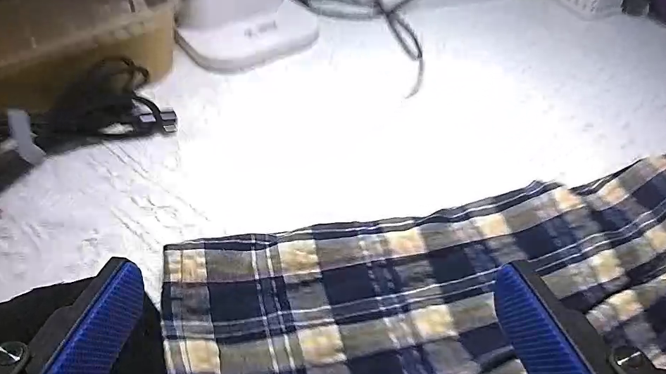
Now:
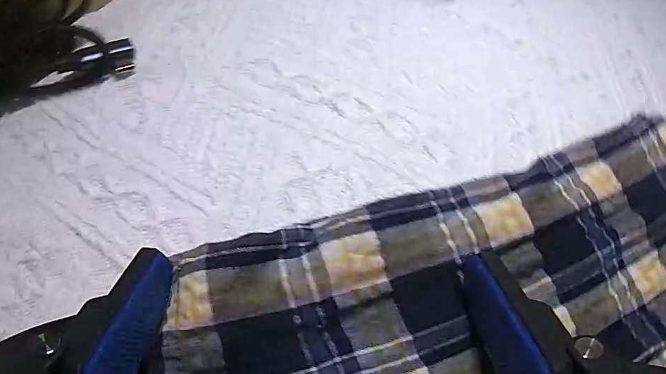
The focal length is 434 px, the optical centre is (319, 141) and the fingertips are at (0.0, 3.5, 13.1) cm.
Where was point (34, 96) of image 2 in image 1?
[103, 139]
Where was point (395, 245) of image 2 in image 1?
[327, 250]
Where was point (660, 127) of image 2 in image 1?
[554, 190]
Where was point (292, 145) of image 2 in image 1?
[276, 188]
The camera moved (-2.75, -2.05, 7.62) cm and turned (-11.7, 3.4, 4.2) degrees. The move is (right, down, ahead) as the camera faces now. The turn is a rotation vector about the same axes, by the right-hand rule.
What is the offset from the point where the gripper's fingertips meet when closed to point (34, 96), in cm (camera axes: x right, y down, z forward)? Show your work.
Match in image 1: (103, 139)
Lens distortion: too large to triangulate
Depth by eye ≈ 15.0 cm
Right of the camera ≈ -11.7 cm
Down from the camera ≈ -1.9 cm
Offset = (right, down, depth) - fingertips = (-11.7, -1.9, 15.0) - (0.0, 3.5, 13.1) = (-11.7, -5.4, 1.9) cm
If I closed now, would that point be between the fingertips? no
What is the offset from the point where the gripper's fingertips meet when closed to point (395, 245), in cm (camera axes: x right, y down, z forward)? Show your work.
Match in image 1: (327, 250)
Lens distortion: small
Corrected for the turn = (327, 250) rotated by (11.7, -3.4, -4.2) degrees = (306, 159)
Shift in x = 306 - 395 = -89 px
Pixels from centre = 306 - 319 = -13 px
Depth = (focal length × move right - pixels from centre × move ahead) / shift = (434 × (-2.75) - (-13) × 7.62) / (-89) = (-1193.5 - (-99.06)) / (-89) = -1094.44 / (-89) = 12.3 cm
Right of the camera = (x - centre x) × depth / focal length = (395 - 319) × 12.3 / 434 = 2.2 cm
Down from the camera = (y - centre y) × depth / focal length = (245 - 141) × 12.3 / 434 = 2.9 cm
Offset = (right, down, depth) - fingertips = (2.2, 2.9, 12.3) - (0.0, 3.5, 13.1) = (2.2, -0.6, -0.8) cm
If I closed now, would that point be between the fingertips? maybe
